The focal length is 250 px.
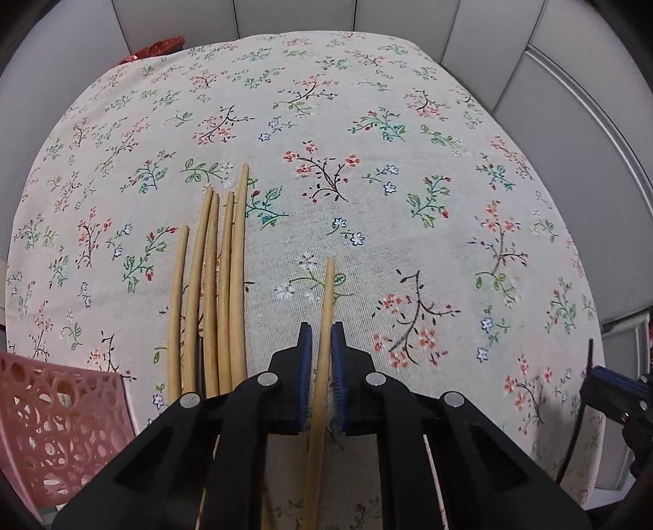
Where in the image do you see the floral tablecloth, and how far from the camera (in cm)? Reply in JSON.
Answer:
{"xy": [367, 122], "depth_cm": 18.1}

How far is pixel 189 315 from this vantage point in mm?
123

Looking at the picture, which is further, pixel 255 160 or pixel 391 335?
pixel 255 160

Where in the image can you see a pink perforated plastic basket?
(53, 412)

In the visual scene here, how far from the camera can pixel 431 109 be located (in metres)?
0.20

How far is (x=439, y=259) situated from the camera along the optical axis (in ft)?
0.46

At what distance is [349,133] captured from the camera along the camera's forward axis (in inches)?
6.91

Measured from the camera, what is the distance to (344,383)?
0.258 feet

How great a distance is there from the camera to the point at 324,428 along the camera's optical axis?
10.8cm

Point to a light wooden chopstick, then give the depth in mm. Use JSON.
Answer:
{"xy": [327, 302], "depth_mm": 131}

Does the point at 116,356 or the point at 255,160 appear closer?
the point at 116,356

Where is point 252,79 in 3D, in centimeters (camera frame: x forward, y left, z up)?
(20.5, 7.5, 20.3)

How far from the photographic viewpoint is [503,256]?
5.59 inches

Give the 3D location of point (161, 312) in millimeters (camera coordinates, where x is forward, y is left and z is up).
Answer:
(126, 96, -26)

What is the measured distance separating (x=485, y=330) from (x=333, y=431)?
104 millimetres

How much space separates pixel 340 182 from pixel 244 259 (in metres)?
0.08

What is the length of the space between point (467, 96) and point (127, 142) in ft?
1.27

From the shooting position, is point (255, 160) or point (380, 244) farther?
point (255, 160)

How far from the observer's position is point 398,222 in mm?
149

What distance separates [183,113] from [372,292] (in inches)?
9.49
